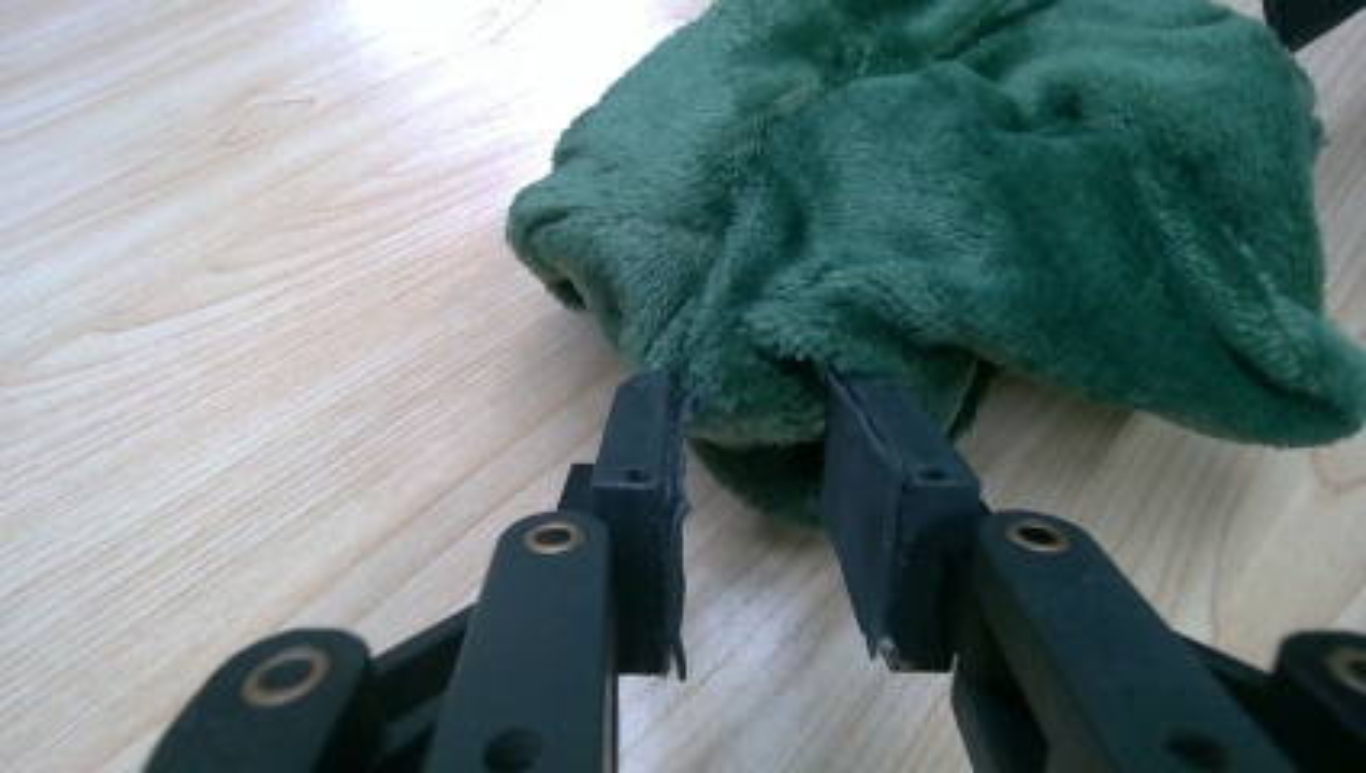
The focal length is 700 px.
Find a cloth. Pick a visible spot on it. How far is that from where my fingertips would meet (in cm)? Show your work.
Where the fingertips would meet: at (743, 433), depth ≈ 11.4 cm
Cloth: at (968, 207), depth ≈ 11.7 cm
Forward = object depth - fingertip depth = 11.7 - 11.4 = 0.3 cm
Right of the fingertips ≈ 3.8 cm
Down from the fingertips ≈ -3.8 cm
Straight-line distance = √(forward² + right² + down²) = √(0.3² + 3.8² + (-3.8)²) = 5.4 cm
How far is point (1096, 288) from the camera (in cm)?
11.2
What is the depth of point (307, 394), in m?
0.166
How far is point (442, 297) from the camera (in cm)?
18.1
